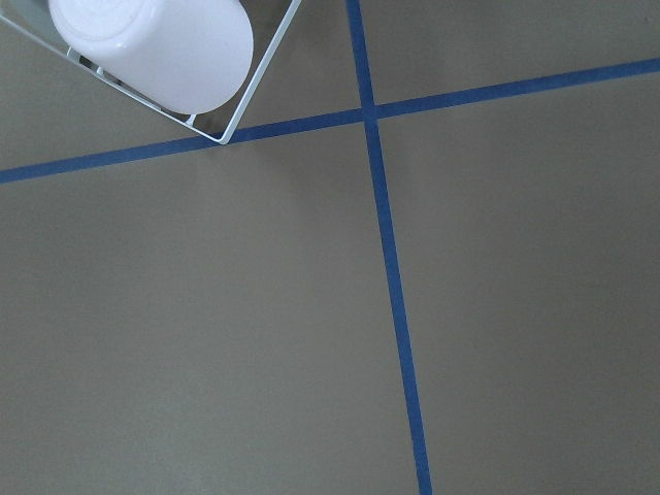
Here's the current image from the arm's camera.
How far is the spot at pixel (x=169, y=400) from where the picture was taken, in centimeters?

37.9

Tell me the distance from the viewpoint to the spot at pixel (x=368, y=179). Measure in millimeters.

358

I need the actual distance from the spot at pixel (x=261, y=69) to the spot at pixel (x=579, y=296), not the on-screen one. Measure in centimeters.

28.9

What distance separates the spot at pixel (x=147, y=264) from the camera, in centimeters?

37.3

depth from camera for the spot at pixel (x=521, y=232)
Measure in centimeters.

35.3

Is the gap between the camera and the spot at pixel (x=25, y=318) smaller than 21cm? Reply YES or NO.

NO

